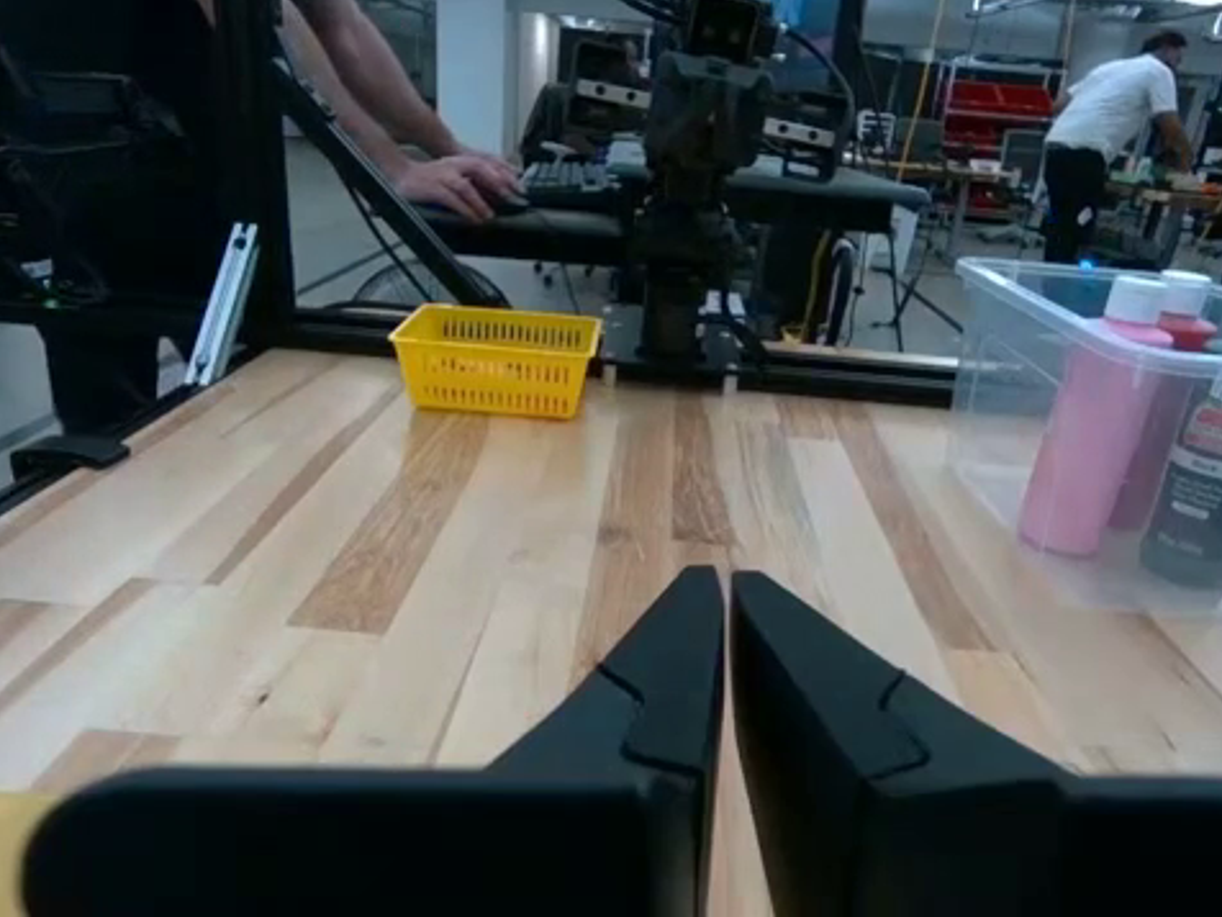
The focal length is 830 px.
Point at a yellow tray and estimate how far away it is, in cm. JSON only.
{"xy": [489, 360], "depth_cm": 62.2}
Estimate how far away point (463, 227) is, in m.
1.18
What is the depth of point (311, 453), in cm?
55.1
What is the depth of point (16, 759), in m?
0.30
